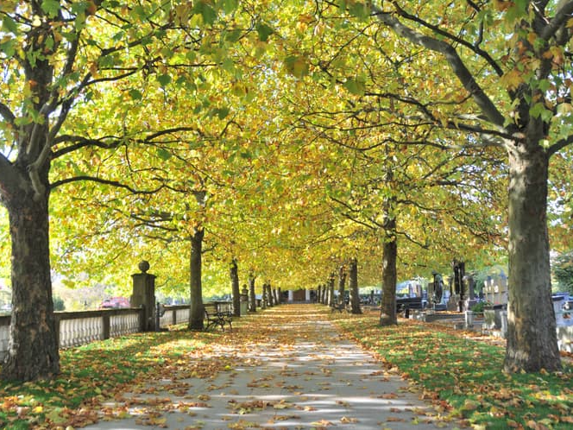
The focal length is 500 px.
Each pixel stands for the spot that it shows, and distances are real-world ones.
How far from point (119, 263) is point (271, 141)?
14.1 m

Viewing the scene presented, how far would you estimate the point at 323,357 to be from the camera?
12.1 meters

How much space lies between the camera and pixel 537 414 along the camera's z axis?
5.54 metres

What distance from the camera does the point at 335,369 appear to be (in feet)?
33.3

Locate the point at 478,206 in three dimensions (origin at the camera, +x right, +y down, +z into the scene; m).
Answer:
(6.63, -0.28, 17.27)

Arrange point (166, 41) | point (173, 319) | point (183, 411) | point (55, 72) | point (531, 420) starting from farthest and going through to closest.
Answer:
point (173, 319), point (166, 41), point (55, 72), point (183, 411), point (531, 420)

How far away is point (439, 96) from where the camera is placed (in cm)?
1045

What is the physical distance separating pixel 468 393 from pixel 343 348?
751cm

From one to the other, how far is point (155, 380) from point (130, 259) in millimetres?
15503

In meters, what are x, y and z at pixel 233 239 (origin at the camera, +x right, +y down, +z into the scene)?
(-2.38, 1.10, 22.47)

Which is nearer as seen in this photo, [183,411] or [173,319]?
[183,411]

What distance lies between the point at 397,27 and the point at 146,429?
22.4ft

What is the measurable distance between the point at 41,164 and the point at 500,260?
28078 mm

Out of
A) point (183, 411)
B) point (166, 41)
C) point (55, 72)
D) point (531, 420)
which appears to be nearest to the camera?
point (531, 420)

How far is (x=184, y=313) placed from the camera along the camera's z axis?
30.1m

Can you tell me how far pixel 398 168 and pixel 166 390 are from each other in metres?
8.01

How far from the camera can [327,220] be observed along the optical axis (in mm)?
19172

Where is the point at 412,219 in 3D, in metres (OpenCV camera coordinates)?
(4.69, 0.18, 18.67)

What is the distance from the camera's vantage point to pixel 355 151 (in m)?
11.4

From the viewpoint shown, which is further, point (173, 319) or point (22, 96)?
point (173, 319)

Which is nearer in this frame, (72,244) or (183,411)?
(183,411)

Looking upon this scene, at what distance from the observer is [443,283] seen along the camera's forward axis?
46062 millimetres

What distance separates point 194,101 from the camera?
471 inches
